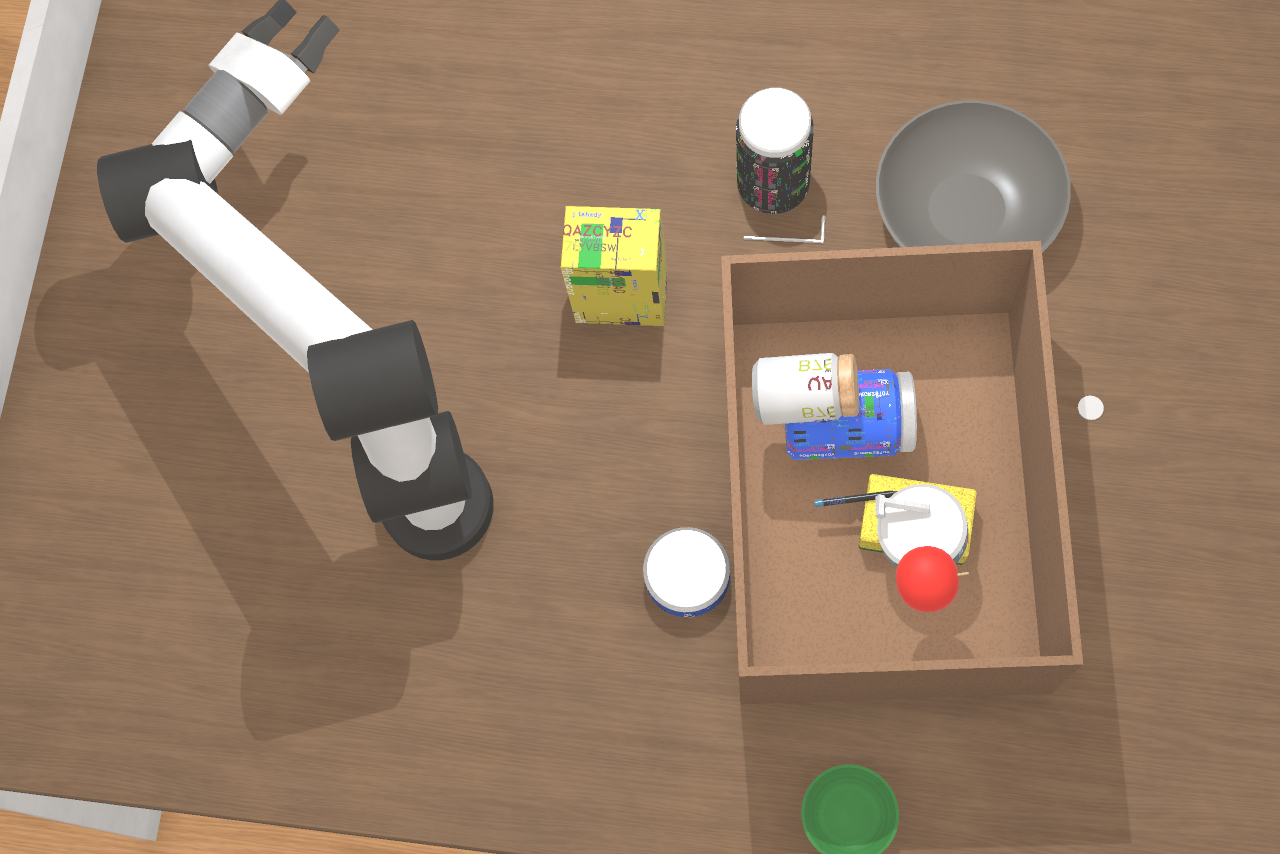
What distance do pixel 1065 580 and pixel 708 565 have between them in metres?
0.349

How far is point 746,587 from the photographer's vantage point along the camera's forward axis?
5.725 feet

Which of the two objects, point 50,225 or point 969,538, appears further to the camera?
point 50,225

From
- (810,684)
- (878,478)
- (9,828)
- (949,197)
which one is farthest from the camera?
(9,828)

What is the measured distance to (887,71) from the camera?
190.5cm

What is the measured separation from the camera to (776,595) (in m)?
1.741

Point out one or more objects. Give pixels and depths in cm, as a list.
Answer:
- jar [805, 388]: 164.4 cm
- coin [1090, 407]: 177.8 cm

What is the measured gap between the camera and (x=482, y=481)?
176.1cm

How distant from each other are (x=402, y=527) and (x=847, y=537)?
0.443 meters

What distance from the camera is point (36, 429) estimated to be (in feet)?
6.050

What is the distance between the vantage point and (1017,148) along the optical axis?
1.843 meters

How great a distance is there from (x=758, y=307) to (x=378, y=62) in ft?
1.718

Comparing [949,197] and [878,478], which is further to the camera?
[949,197]

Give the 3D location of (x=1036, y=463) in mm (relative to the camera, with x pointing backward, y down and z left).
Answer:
(-1682, 35, -378)

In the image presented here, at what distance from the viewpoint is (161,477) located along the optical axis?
1.820 meters

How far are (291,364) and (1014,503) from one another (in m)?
0.757

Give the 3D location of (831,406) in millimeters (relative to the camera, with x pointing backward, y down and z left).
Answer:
(-1646, -19, -179)

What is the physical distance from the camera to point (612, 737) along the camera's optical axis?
1712 mm
